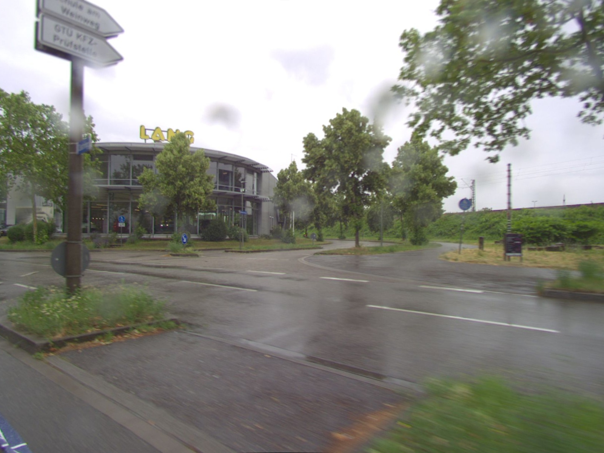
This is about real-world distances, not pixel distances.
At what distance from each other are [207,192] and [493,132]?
81.0 feet

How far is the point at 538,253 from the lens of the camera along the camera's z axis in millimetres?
18518

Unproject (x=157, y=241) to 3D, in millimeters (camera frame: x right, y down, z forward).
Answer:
(-14473, 1446, 37138)

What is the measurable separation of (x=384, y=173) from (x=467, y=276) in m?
13.4

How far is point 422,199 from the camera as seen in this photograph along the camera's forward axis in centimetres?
3281

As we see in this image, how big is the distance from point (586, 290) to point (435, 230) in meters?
69.3

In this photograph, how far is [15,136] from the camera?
26.8 meters

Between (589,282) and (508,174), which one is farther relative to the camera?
(508,174)

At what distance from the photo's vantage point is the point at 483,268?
1324 centimetres

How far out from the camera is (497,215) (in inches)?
2554

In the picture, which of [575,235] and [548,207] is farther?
[548,207]

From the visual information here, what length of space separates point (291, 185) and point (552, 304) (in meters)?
37.5

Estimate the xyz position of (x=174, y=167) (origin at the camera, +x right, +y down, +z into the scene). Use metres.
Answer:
(-11.46, -5.15, 33.44)

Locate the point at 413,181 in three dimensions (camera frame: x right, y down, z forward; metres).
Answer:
(9.72, -3.83, 33.47)

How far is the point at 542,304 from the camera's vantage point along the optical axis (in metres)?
8.19

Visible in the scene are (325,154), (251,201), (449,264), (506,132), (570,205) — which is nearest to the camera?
(506,132)

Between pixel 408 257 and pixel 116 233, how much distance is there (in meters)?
29.5

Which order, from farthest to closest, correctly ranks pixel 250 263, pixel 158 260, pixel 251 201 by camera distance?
pixel 251 201 > pixel 158 260 > pixel 250 263

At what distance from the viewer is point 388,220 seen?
231 feet

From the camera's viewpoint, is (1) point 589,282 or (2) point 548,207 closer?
(1) point 589,282

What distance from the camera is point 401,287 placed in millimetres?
9201

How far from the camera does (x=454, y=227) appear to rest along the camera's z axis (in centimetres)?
7056

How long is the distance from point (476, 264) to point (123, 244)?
101ft
